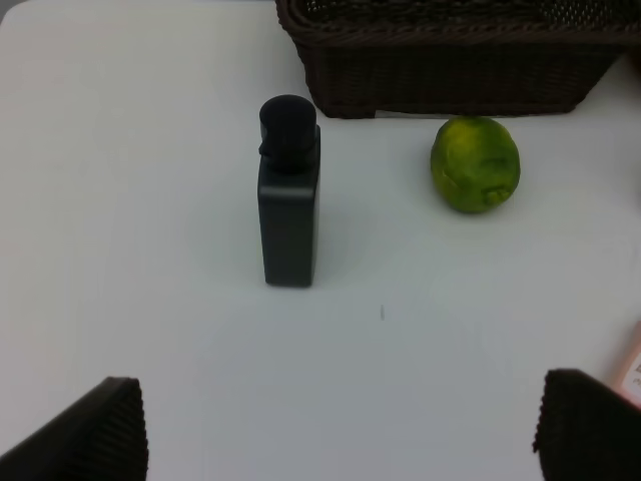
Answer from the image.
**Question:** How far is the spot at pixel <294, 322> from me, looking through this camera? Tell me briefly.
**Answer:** 0.417 m from the camera.

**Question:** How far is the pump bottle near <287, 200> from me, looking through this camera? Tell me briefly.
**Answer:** 0.348 m from the camera.

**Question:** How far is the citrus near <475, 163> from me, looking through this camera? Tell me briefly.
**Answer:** 0.445 m from the camera.

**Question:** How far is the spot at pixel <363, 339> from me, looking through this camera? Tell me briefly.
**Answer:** 0.411 m from the camera.

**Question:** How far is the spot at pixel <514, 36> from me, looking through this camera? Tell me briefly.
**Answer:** 0.450 m from the camera.

